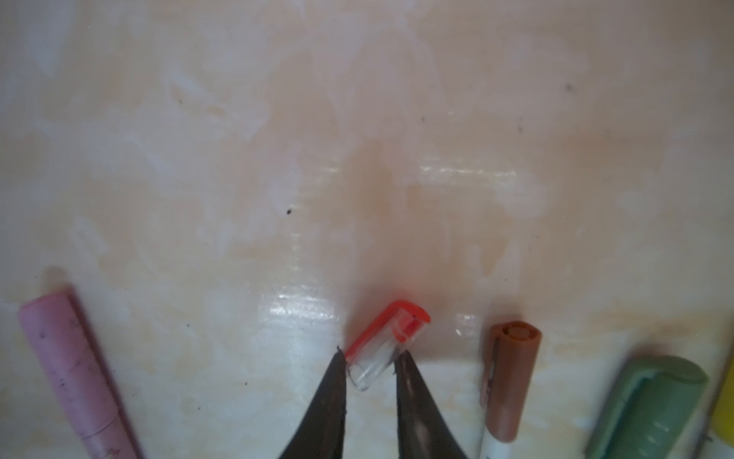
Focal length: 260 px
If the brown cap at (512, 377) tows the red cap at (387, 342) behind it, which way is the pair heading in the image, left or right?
right
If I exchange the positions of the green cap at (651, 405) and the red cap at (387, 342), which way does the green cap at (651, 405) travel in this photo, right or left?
left
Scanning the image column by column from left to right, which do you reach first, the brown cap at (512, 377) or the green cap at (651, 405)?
the brown cap
